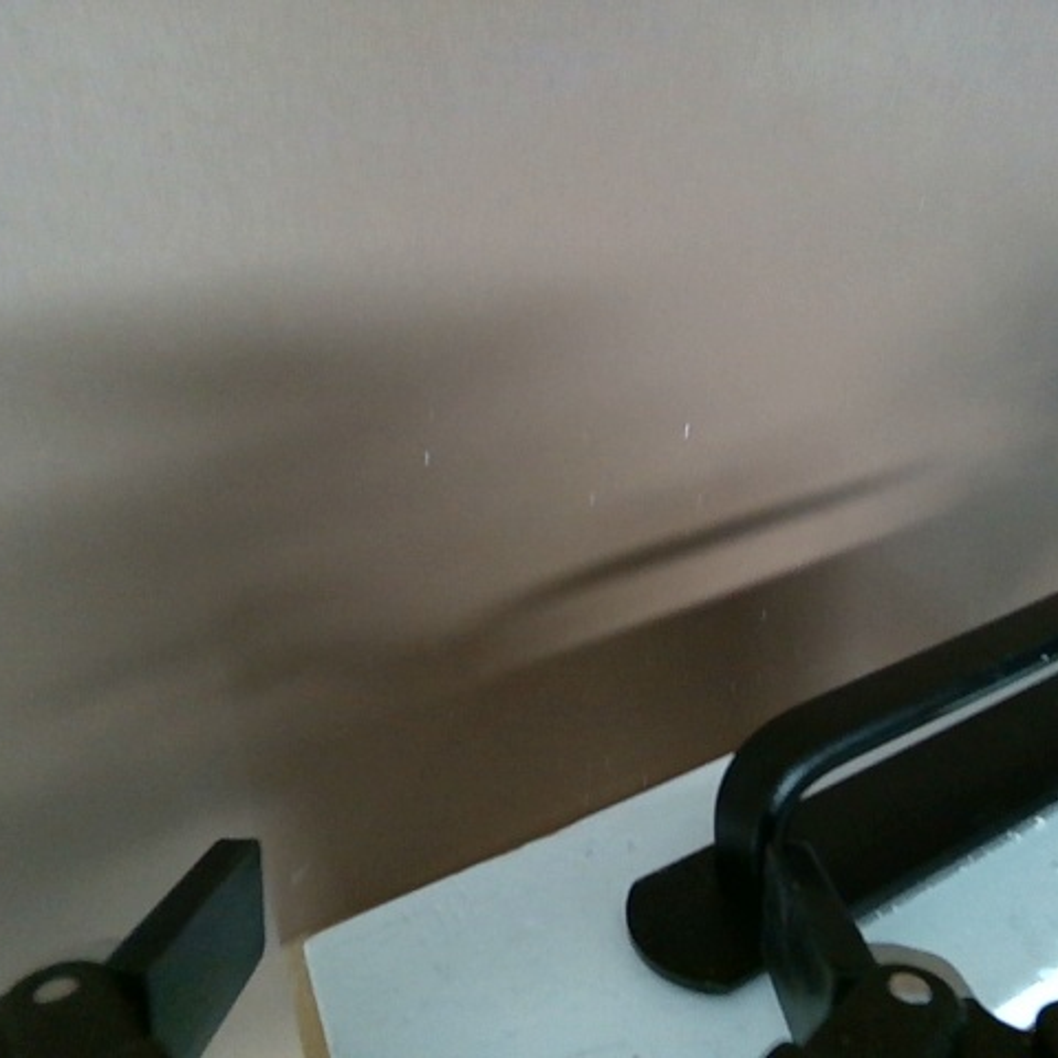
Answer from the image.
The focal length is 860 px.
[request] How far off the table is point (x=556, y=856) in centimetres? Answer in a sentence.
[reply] It's 10.6 cm up.
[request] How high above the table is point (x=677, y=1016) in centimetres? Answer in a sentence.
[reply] Its height is 14.9 cm.
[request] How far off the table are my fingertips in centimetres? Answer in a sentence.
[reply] The tips are 13.0 cm up.
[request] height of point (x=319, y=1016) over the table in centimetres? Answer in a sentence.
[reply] Its height is 11.4 cm.
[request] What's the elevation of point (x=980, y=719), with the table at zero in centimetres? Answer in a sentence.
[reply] Its height is 13.0 cm.
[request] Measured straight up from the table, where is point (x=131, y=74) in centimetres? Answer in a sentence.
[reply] It's 0.0 cm up.
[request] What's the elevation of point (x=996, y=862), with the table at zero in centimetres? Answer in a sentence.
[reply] It's 15.7 cm up.
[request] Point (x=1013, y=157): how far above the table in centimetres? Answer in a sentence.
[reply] It's 0.0 cm up.
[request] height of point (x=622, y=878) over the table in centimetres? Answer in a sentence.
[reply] Its height is 11.8 cm.
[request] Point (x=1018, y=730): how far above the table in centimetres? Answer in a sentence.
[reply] It's 13.7 cm up.
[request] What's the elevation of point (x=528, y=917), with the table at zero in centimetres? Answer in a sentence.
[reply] Its height is 11.6 cm.
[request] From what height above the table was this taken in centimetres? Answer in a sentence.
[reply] The camera is at 25.4 cm.
